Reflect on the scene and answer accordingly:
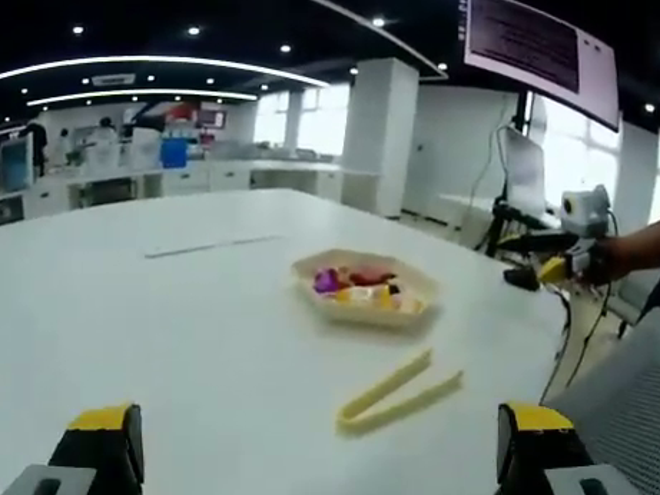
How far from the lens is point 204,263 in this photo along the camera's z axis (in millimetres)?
481

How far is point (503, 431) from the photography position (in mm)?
85

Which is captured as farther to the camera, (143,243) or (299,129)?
(299,129)

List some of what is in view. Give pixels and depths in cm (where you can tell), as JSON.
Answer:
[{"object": "tabletop", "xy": [109, 315], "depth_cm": 29.6}, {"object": "bright snacks", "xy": [352, 283]}]

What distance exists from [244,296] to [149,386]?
0.194m

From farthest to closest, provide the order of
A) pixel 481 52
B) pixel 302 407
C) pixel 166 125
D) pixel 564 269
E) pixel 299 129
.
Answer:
pixel 299 129
pixel 166 125
pixel 481 52
pixel 564 269
pixel 302 407

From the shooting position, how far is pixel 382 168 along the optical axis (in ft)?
14.248

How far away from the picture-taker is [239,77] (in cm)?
564.6

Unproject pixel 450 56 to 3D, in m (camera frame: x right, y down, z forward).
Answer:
(1.776, -2.866, 3.580)

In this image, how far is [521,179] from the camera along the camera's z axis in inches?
31.27

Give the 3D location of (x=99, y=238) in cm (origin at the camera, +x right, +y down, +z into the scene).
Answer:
(-52.2, -3.6, 54.4)

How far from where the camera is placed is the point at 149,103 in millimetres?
5554

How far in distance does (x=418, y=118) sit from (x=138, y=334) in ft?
18.049

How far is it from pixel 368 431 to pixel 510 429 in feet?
0.524

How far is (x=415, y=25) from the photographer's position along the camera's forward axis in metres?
2.977

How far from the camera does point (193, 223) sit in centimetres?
69.2

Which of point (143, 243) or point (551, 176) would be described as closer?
point (143, 243)

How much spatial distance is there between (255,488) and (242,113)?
654.0 cm
